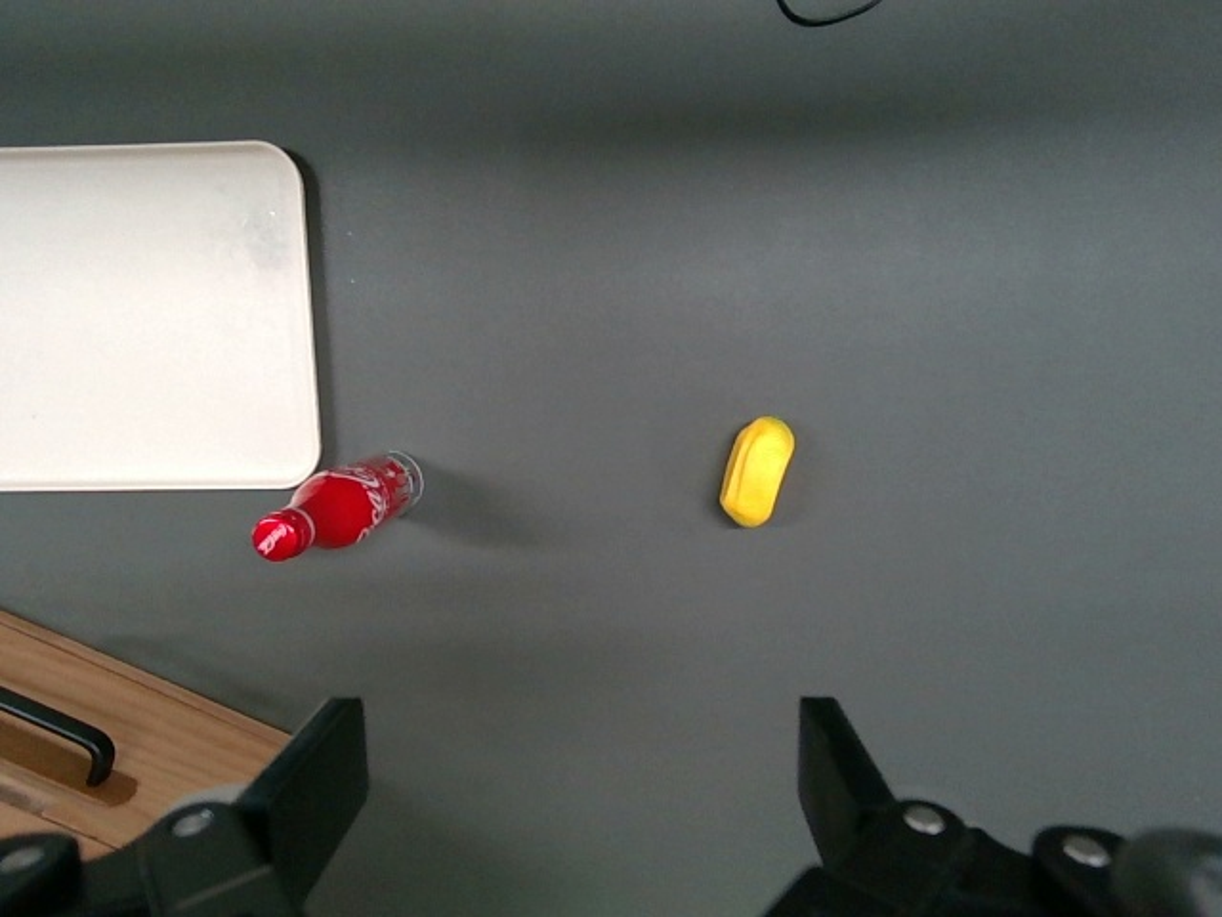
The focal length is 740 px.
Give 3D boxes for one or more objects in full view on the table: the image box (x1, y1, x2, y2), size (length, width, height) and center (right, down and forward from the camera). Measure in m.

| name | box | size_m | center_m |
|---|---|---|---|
| red soda bottle | [252, 451, 424, 562] | [0.047, 0.044, 0.186] | [-0.172, 0.027, 0.504] |

